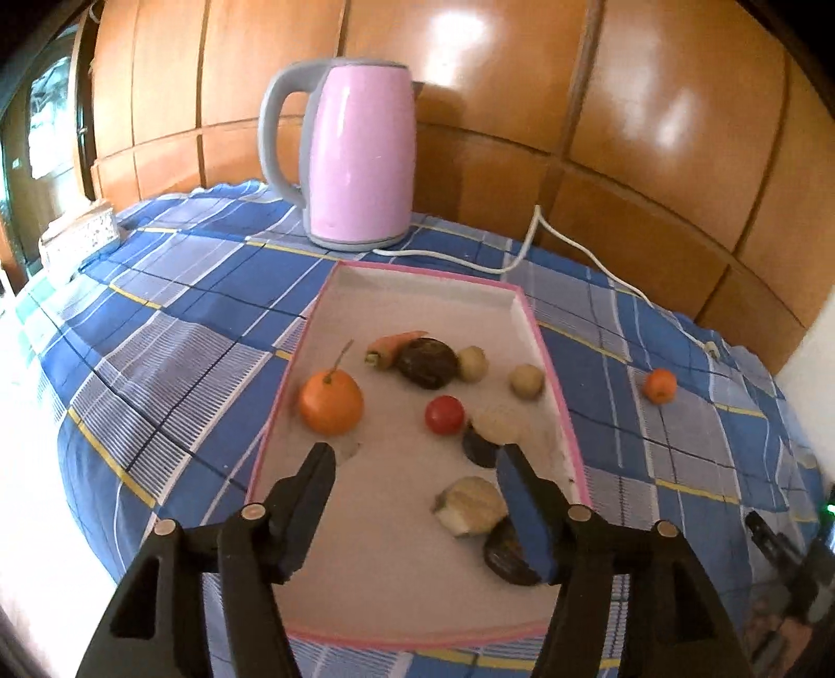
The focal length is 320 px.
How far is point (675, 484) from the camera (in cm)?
20.1
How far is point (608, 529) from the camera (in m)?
0.06
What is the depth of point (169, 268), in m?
0.32
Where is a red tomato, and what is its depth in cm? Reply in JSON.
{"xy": [445, 415], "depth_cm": 19.2}
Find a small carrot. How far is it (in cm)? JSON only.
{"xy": [392, 347], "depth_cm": 22.9}
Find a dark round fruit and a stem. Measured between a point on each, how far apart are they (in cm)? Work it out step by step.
Dark round fruit: at (428, 363), depth ~ 22.0 cm
Stem: at (328, 377), depth ~ 18.0 cm
Offset across the image ~ 6.0 cm
Depth offset = 22.0 - 18.0 = 4.0 cm
Total distance = sqrt(offset across the image**2 + depth offset**2) = sqrt(6.0**2 + 4.0**2) = 7.2 cm
